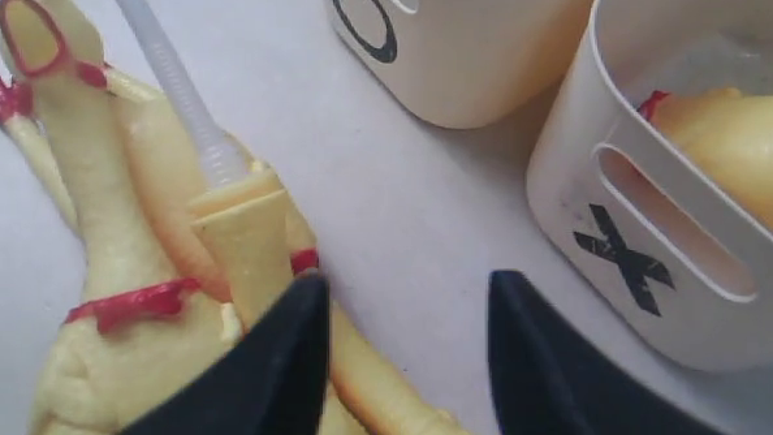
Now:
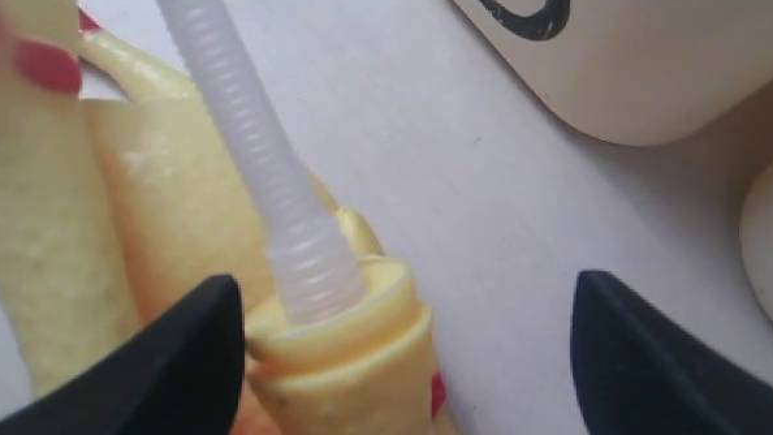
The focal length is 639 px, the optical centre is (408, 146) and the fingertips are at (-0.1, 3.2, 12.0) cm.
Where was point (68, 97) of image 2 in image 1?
[101, 90]
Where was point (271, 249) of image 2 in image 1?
[199, 158]
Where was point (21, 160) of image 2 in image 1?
[79, 119]
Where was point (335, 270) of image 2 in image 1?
[231, 166]
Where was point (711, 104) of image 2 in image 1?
[486, 95]
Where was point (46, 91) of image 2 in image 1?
[90, 87]
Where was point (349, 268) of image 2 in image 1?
[241, 168]
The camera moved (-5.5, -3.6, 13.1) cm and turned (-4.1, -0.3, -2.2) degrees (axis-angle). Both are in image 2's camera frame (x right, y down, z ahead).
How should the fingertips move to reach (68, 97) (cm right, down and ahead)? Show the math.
Same point in image 1: (101, 90)
Lens distortion: small
Without the rotation = (101, 90) rotated by (4.1, 0.3, 2.2) degrees = (105, 32)
Parallax in y = 32 - 97 = -65 px
Pixels from centre = 32 - 146 = -114 px
Depth = (focal length · move down - pixels from centre · move ahead) / parallax = (639 · (-3.6) - (-114) · 13.1) / (-65) = (-2300.4 - (-1493.4)) / (-65) = -807 / (-65) = 12.4 cm
Right of the camera = (x - centre x) · depth / focal length = (68 - 408) · 12.4 / 639 = -6.6 cm
Down from the camera = (y - centre y) · depth / focal length = (97 - 146) · 12.4 / 639 = -1.0 cm
From the fingertips = (right, down, depth) - fingertips = (-6.6, -1.0, 12.4) - (-0.1, 3.2, 12.0) = (-6.5, -4.2, 0.4) cm
Between the fingers? no
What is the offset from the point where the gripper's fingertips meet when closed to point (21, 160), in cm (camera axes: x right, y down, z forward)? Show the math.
Same point in image 1: (79, 119)
Lens distortion: small
Without the rotation = (79, 119) rotated by (4.1, 0.3, 2.2) degrees = (83, 60)
Parallax in y = 60 - 160 = -100 px
Pixels from centre = 60 - 146 = -86 px
Depth = (focal length · move down - pixels from centre · move ahead) / parallax = (639 · (-3.6) - (-86) · 13.1) / (-100) = (-2300.4 - (-1126.6)) / (-100) = -1173.8 / (-100) = 11.7 cm
Right of the camera = (x - centre x) · depth / focal length = (21 - 408) · 11.7 / 639 = -7.1 cm
Down from the camera = (y - centre y) · depth / focal length = (160 - 146) · 11.7 / 639 = 0.3 cm
From the fingertips = (right, down, depth) - fingertips = (-7.1, 0.3, 11.7) - (-0.1, 3.2, 12.0) = (-7.0, -2.9, -0.3) cm
Between the fingers? no
